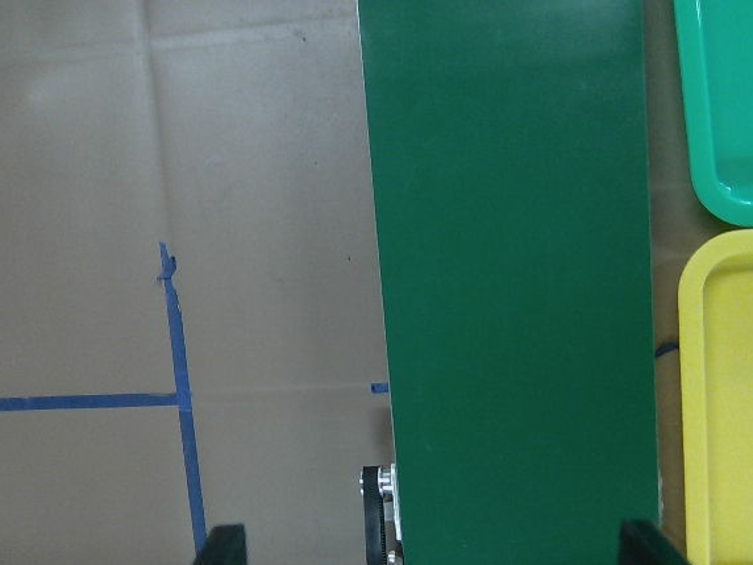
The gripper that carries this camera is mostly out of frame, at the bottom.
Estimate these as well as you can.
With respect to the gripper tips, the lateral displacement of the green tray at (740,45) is 0.208 m right.
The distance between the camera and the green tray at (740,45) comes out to 0.375 m.
